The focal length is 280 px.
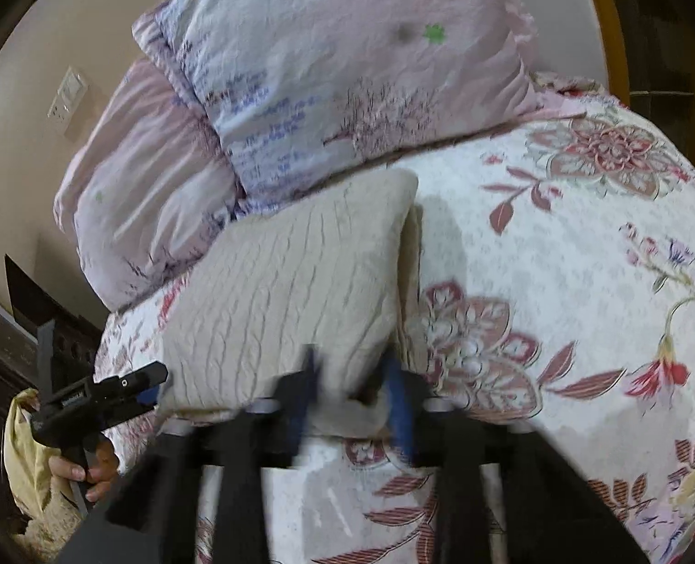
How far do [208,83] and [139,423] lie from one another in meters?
0.431

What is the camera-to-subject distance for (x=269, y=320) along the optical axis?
16.3 cm

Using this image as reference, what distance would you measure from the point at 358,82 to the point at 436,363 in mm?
264

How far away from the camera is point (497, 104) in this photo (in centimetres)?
22.8

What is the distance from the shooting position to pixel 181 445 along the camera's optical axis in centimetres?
5.8

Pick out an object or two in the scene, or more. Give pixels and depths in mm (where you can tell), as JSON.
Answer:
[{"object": "sweater", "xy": [288, 296], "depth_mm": 167}, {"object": "pillows", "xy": [334, 81], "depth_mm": 233}, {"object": "wall switch plate", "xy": [68, 99]}]

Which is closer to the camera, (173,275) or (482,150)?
(482,150)

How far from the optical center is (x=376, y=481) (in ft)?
0.423

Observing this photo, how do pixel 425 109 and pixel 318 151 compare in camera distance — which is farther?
pixel 318 151

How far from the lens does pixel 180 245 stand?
1.216 feet

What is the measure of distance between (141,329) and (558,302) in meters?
0.573

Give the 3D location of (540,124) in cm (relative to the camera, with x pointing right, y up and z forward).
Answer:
(22.0, 18.2, 22.9)

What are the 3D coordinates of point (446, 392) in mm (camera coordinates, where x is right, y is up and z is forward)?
(55, -62, 142)

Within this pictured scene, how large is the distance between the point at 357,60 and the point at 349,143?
9.9 cm

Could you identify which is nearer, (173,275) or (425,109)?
(425,109)

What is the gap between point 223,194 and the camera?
358mm

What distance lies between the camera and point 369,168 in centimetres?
31.7

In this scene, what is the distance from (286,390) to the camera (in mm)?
91
